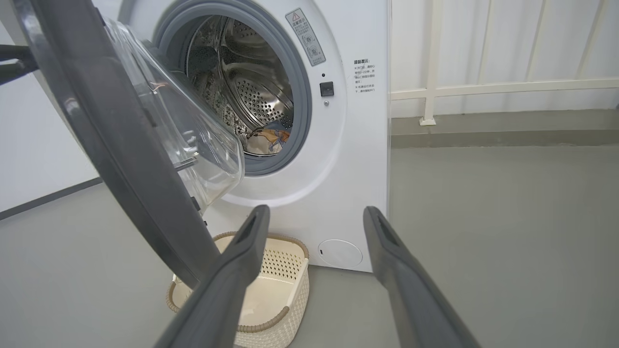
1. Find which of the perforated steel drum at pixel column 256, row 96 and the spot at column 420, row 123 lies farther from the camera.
the spot at column 420, row 123
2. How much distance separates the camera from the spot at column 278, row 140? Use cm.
about 63.3 cm
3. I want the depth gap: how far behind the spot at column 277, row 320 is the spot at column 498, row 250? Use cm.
about 17.6 cm
